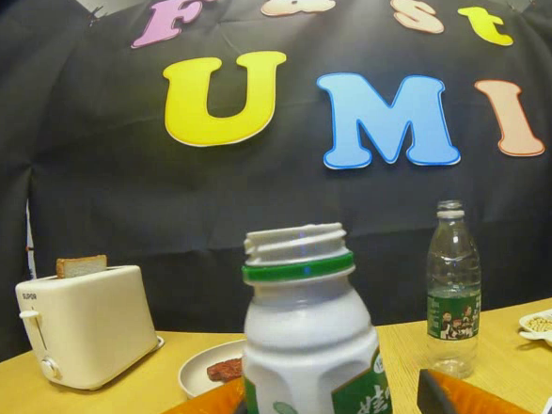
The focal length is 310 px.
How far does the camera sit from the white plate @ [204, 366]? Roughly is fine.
306 mm or so.
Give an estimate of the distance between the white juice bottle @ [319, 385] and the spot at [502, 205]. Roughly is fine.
About 787 mm, straight-line.
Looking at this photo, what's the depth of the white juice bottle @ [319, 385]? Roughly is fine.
About 77 mm from the camera.
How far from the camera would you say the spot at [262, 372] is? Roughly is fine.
Somewhere near 86 mm.
